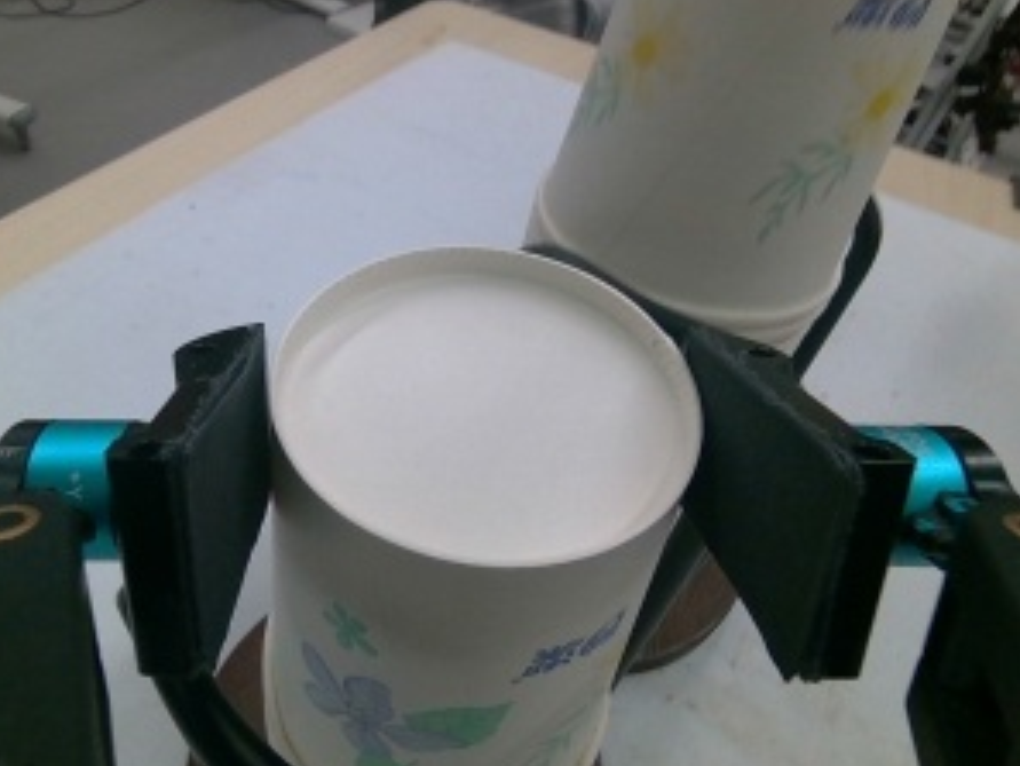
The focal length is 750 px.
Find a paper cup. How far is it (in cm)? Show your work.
Location: (750, 87)
Edges: (601, 42), (879, 161)
Apparent size = sqrt((879 - 601)**2 + (161 - 42)**2) = 302 px
Actual size ~ 5.7 cm
Depth = focal length * actual size / apparent size = 750 * 5.7 / 302 = 14.2 cm
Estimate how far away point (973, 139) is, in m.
1.477
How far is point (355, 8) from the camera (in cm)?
206.8
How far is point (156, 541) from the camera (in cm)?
7.5
